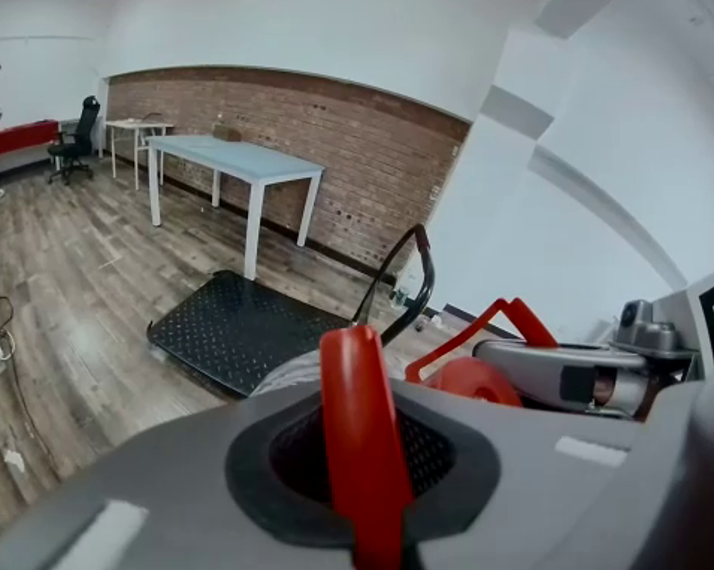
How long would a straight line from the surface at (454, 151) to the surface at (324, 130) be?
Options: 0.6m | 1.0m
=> 1.0m
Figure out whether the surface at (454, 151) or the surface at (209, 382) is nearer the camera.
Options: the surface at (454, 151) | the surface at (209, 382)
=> the surface at (209, 382)
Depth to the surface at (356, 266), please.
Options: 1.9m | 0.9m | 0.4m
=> 1.9m
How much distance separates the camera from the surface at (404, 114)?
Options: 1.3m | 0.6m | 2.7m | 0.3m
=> 1.3m
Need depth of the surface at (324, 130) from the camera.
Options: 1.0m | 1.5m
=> 1.5m
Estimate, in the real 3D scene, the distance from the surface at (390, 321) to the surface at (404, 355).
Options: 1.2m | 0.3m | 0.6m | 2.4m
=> 0.3m
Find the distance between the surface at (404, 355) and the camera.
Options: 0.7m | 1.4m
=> 1.4m
